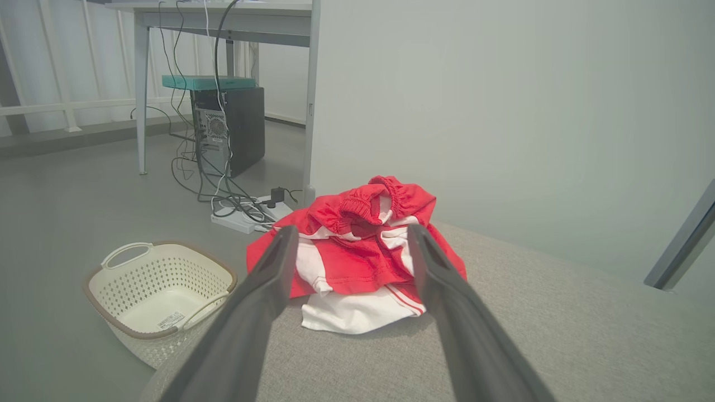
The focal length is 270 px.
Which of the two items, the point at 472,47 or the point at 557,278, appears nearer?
the point at 557,278

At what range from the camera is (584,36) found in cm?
55.1

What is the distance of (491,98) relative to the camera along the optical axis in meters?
0.653

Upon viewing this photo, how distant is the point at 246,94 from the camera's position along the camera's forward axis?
51.93 inches

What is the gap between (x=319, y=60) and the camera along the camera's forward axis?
75.1 centimetres

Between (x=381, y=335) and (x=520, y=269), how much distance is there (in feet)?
0.854

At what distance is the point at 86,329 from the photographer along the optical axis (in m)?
0.599

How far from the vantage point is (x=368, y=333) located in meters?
0.275

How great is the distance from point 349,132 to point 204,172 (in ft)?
2.997

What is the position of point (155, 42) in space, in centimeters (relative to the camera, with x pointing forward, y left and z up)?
(183.1, 142.4, 119.5)

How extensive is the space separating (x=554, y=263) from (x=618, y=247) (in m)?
0.401

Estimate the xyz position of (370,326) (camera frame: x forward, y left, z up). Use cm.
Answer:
(26.2, -1.1, -10.9)

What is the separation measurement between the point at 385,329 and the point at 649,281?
822mm

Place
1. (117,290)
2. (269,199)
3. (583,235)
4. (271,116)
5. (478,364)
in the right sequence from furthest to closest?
(271,116) → (269,199) → (583,235) → (117,290) → (478,364)

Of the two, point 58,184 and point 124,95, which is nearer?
point 58,184

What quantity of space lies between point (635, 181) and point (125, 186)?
6.044 feet

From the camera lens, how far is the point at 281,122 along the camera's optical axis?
7.997ft

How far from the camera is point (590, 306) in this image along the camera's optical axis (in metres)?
0.346

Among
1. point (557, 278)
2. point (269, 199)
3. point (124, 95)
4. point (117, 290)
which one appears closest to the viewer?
point (557, 278)

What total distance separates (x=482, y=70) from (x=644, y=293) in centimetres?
54.0

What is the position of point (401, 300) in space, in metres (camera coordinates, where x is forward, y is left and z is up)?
(0.275, -0.043, -0.088)

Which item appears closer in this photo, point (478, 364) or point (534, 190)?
point (478, 364)

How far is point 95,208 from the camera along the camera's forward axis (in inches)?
41.64
